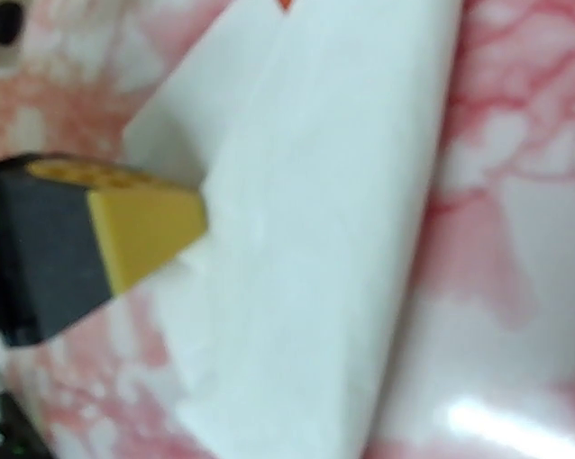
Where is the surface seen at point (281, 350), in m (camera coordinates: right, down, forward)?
(-0.002, 0.035, 0.172)

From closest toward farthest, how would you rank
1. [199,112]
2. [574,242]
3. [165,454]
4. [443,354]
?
1. [574,242]
2. [443,354]
3. [199,112]
4. [165,454]

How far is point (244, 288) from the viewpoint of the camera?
0.185 m

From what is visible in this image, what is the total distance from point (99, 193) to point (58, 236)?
2.1 cm

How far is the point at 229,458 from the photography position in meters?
0.194

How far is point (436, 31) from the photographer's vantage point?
126 millimetres

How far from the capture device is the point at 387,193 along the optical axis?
0.137 metres

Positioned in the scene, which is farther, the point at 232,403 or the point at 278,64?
the point at 232,403

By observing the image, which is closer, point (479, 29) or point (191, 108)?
point (479, 29)

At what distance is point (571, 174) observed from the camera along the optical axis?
11.0 centimetres

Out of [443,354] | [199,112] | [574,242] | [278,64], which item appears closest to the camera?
[574,242]

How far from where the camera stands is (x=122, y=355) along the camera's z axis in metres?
0.273

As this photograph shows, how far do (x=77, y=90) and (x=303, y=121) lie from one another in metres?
0.211

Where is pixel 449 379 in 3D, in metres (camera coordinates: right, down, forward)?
(0.037, 0.035, 0.133)

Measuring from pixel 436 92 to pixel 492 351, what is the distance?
0.059 m

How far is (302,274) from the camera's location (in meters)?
0.163

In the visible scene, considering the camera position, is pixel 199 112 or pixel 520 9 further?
pixel 199 112

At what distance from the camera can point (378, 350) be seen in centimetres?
14.4

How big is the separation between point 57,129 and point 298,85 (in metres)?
0.237

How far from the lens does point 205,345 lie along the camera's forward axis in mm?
206

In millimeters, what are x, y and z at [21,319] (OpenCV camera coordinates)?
(-94, 31, 194)

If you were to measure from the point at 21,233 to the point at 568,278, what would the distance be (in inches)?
6.24
